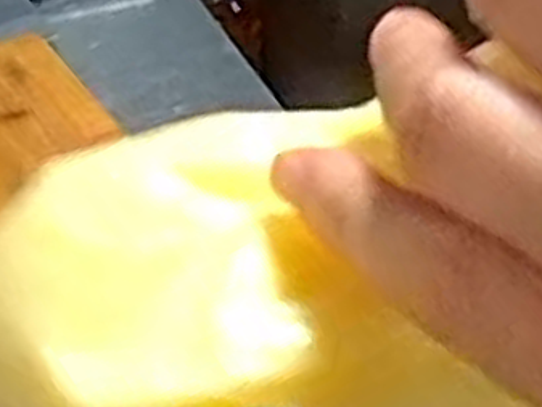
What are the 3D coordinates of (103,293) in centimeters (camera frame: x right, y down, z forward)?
(-2.5, 1.4, 17.7)

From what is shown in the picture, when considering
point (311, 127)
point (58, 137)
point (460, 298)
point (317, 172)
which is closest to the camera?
point (460, 298)

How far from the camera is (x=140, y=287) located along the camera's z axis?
0.178 metres

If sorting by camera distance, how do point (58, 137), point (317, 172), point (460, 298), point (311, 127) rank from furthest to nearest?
point (58, 137) → point (311, 127) → point (317, 172) → point (460, 298)

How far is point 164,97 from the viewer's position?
70.3 centimetres

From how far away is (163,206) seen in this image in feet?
0.621

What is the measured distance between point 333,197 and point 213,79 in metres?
0.563

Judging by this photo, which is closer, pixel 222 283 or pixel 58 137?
pixel 222 283

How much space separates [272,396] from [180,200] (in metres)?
0.039

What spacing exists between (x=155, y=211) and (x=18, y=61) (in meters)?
0.543

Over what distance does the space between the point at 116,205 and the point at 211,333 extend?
0.102 feet

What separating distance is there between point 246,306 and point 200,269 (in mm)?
10

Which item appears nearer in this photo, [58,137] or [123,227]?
[123,227]

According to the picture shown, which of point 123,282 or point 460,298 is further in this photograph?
point 123,282

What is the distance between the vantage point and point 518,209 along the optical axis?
0.144 meters

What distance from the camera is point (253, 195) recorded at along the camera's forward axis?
191 mm

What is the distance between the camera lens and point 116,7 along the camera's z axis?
860 millimetres

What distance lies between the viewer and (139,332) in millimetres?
173

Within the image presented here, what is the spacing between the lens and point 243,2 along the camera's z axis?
236.9cm

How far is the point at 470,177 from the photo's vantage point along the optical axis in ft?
0.488

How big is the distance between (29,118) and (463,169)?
53.7 cm

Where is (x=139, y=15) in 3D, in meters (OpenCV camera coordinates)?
(-0.098, -0.140, 0.860)

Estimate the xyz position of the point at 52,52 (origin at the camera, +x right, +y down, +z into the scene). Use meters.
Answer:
(-0.137, -0.095, 0.725)
